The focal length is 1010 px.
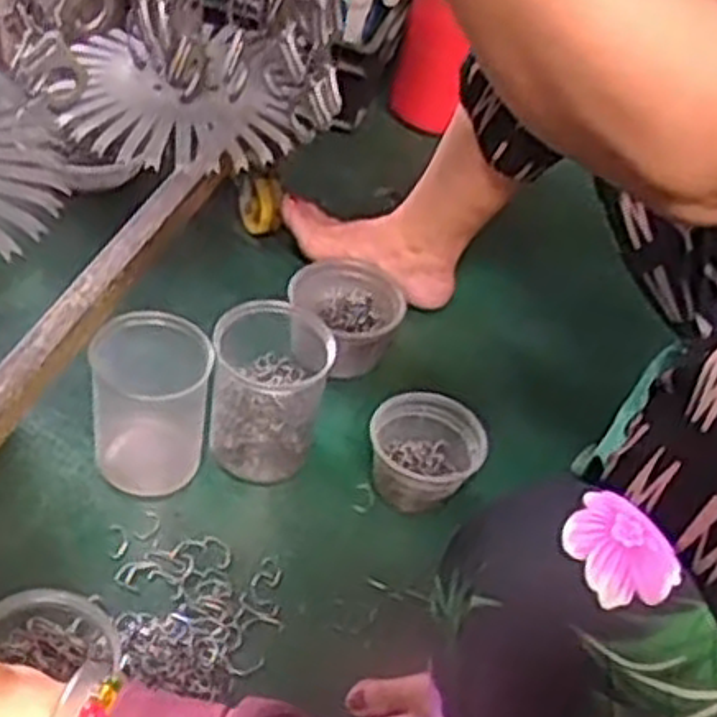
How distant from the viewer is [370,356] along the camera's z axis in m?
1.038

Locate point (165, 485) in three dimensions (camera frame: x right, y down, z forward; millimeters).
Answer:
(-177, 117, 908)

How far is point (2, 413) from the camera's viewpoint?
2.404ft

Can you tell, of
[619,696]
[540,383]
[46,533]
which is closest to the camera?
[619,696]

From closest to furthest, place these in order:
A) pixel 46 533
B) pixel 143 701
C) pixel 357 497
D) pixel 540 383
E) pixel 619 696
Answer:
pixel 143 701 → pixel 619 696 → pixel 46 533 → pixel 357 497 → pixel 540 383

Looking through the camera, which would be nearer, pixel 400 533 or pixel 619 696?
pixel 619 696

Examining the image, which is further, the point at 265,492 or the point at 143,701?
the point at 265,492

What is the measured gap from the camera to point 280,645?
82.8 centimetres

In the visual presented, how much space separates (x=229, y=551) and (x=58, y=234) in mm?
422

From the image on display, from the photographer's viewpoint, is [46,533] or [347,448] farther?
[347,448]

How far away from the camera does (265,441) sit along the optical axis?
93.8cm

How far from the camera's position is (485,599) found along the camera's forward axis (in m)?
0.475

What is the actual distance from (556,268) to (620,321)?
89mm

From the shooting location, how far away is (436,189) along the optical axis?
1.051 m

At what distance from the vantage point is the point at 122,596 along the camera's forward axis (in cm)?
82.3

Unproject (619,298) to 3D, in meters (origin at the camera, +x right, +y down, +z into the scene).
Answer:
(0.237, -0.050, 1.005)

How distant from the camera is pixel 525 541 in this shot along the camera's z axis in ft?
1.586

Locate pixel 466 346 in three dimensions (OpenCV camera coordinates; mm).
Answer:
(114, -9, 1142)

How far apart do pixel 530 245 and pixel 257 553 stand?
1.421 feet

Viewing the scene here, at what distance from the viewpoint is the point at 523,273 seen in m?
1.096

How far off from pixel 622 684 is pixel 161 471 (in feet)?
1.817

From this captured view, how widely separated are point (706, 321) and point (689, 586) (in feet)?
1.249

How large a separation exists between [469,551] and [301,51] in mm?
417
